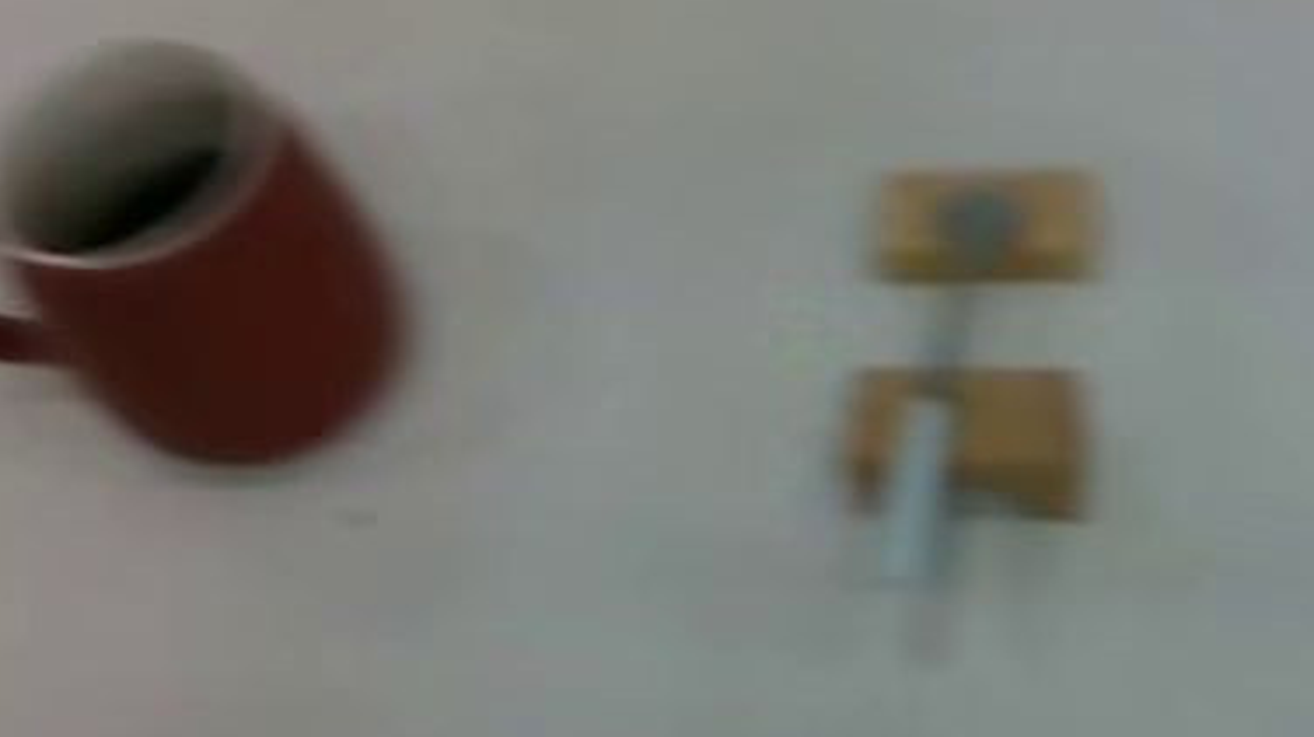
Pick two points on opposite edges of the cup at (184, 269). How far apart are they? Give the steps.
True size ≈ 8.8 cm
Edge pixels: (72, 373), (316, 148)
Size in the image = √((316 - 72)² + (373 - 148)²) = 332 px
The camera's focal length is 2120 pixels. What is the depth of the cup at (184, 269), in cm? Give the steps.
Distance from the camera = focal length · true size / size in the image = 2120 · 8.8 / 332 = 56.2 cm
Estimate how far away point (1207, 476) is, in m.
0.568
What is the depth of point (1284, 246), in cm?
60.3
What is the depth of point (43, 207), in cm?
56.8
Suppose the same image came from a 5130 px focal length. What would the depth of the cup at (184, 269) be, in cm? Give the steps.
Distance from the camera = focal length · true size / size in the image = 5130 · 8.8 / 332 = 136.0 cm
